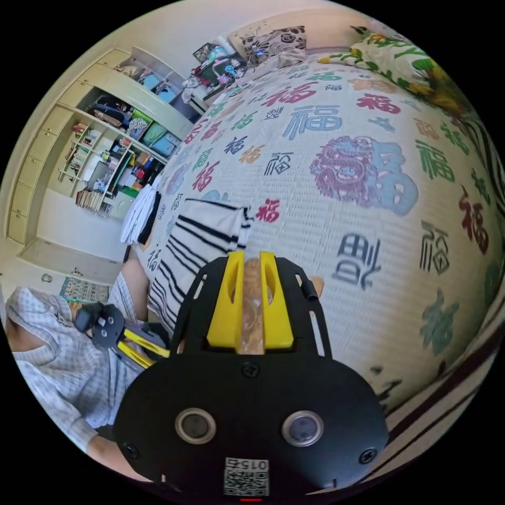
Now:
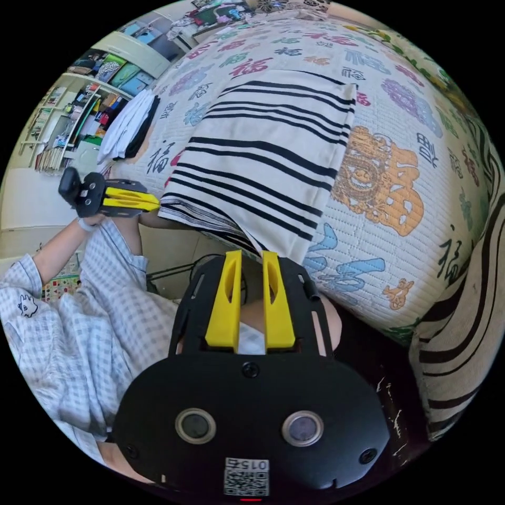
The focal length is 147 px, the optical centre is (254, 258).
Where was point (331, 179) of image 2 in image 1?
hidden
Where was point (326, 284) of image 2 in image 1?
hidden
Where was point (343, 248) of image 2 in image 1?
hidden
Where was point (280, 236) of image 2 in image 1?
hidden
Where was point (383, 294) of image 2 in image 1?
hidden
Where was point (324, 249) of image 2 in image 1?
hidden
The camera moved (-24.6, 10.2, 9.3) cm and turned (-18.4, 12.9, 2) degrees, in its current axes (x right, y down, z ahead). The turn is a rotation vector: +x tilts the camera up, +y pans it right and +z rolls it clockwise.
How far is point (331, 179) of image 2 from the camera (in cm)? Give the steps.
In image 1: hidden, so can't triangulate
Depth by eye ≈ 17.8 cm
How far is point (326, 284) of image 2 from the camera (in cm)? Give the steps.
In image 1: hidden, so can't triangulate
Depth by eye ≈ 23.5 cm
